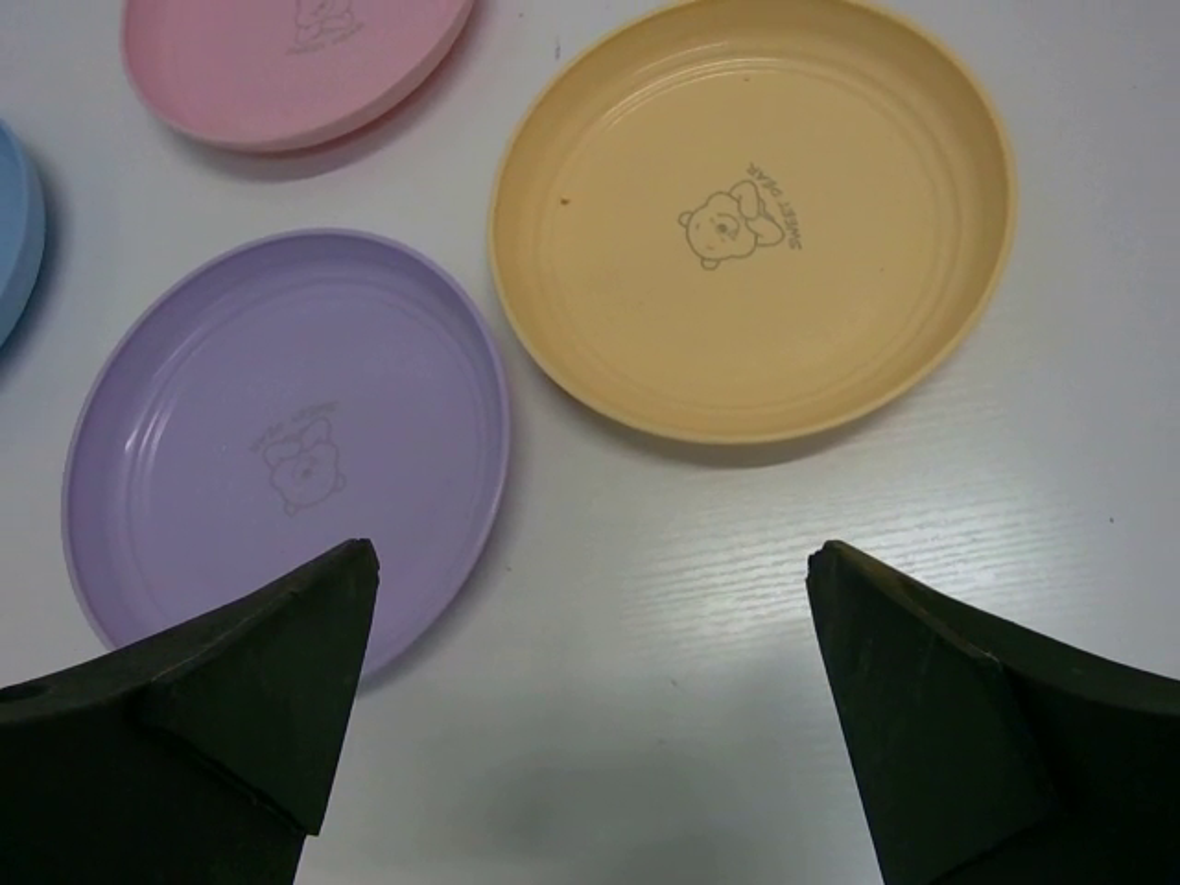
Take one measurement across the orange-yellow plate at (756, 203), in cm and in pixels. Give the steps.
Real span ≈ 19.6 cm
Edge pixels: (491, 221), (1013, 221)
Span in pixels = 1013 − 491 = 522 px
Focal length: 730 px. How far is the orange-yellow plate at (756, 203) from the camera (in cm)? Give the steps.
Depth = focal length × real span / span in pixels = 730 × 19.6 / 522 = 27.4 cm
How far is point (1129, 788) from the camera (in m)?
0.06
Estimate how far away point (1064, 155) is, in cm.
28.3
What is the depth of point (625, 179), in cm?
31.4
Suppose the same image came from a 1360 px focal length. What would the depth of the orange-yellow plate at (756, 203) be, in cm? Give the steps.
Depth = focal length × real span / span in pixels = 1360 × 19.6 / 522 = 51.1 cm
